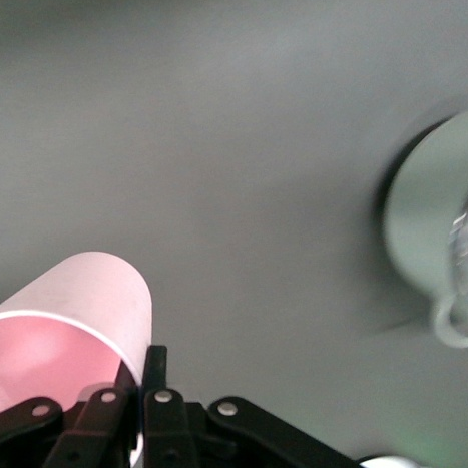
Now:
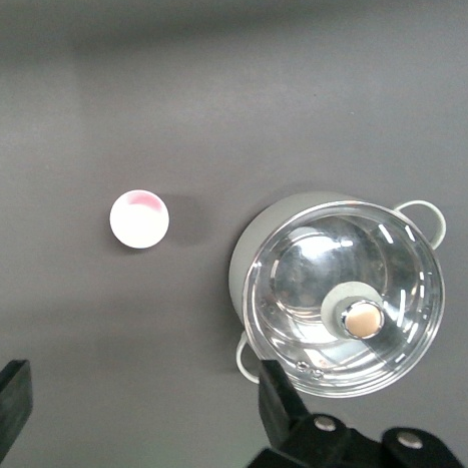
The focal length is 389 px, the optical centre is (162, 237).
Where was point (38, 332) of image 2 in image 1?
[166, 336]
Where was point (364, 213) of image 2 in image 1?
out of view
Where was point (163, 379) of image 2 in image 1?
[314, 353]
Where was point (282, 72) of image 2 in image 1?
out of view
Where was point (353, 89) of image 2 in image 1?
out of view
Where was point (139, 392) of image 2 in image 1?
[289, 373]
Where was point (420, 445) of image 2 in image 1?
on the gripper
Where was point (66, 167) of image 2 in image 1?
[169, 137]
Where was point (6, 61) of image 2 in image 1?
[65, 12]
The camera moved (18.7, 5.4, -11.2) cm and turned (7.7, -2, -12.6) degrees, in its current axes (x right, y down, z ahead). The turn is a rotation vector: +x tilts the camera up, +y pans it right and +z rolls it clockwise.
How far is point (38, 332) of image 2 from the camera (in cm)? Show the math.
Match in image 1: (166, 336)
Lens distortion: small
With the camera's turn undone = (166, 336) rotated by (-7.7, 2, 12.6) degrees = (151, 393)
Disparity in x = 151 - 38 = 113 px
Pixels from centre = 151 - 162 = -11 px
Depth = (focal length × move right - pixels from centre × move ahead) / disparity = (389 × 18.7 - (-11) × (-11.2)) / 113 = (7274.3 - 123.2) / 113 = 7151.1 / 113 = 63.3 cm
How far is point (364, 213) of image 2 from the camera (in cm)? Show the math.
Match in image 1: out of view, so can't triangulate
Estimated depth ≈ 46.3 cm
